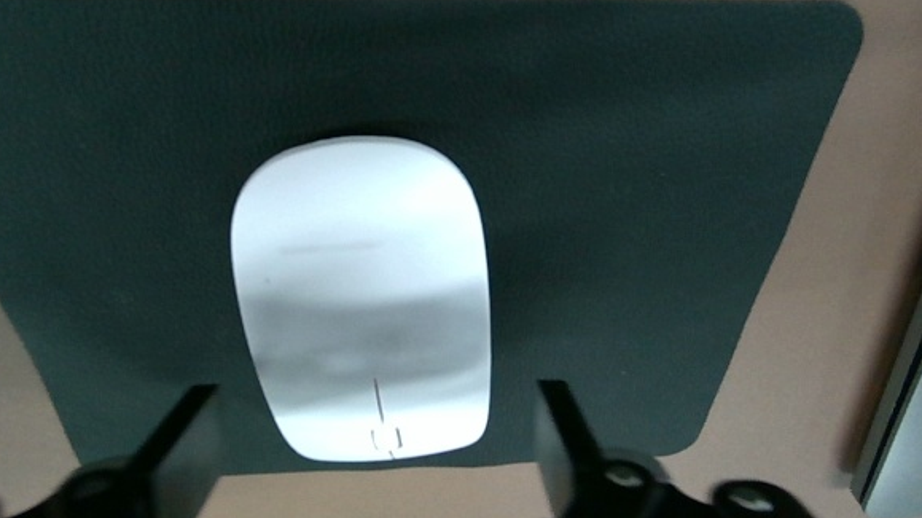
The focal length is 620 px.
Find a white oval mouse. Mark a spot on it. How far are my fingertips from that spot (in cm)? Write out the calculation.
Where the fingertips would meet: pixel (381, 401), depth: about 16.4 cm
White oval mouse: pixel (360, 249), depth: about 13.8 cm
Forward = object depth - fingertip depth = 13.8 - 16.4 = -2.6 cm
Right of the fingertips: about -0.3 cm
Down from the fingertips: about -4.4 cm
Distance = sqrt(forward^2 + right^2 + down^2) = sqrt((-2.6)^2 + (-0.3)^2 + (-4.4)^2) = 5.1 cm
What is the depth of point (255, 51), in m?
0.132
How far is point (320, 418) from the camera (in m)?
0.166
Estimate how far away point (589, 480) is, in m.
0.108
